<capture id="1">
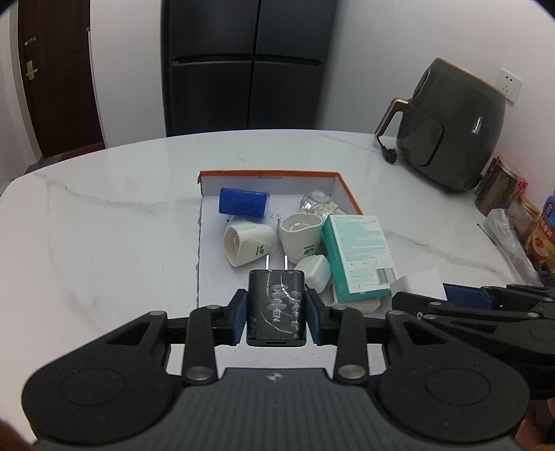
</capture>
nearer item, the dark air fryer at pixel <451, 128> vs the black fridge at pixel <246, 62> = the dark air fryer
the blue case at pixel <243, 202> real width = 3 centimetres
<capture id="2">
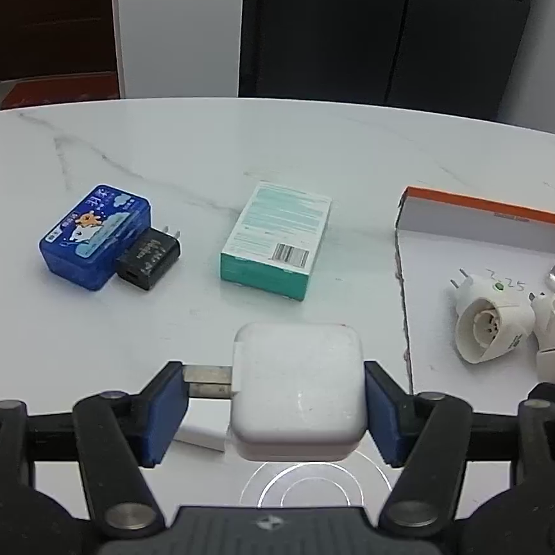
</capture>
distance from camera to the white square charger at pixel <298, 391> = 13 centimetres
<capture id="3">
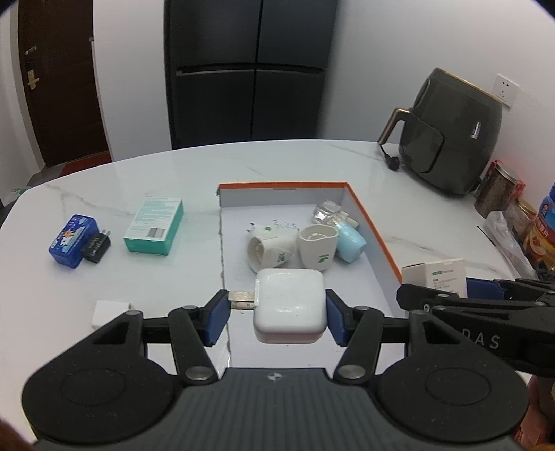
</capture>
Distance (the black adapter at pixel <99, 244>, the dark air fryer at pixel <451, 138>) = 74 centimetres
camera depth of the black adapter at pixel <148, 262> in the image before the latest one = 36 centimetres
